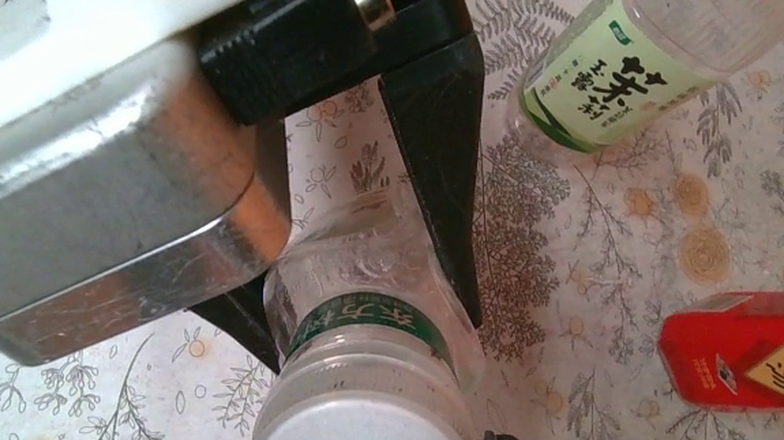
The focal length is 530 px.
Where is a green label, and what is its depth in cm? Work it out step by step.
Pixel: (603, 82)
Edges: (568, 26), (641, 126)
Apparent size = √((641 − 568)² + (126 − 26)²) = 124 px
True size ≈ 5.9 cm
Depth = focal length × true size ÷ apparent size = 530 × 5.9 ÷ 124 = 25.2 cm
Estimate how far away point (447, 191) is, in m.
0.12
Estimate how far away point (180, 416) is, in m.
0.27
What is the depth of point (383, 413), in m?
0.09
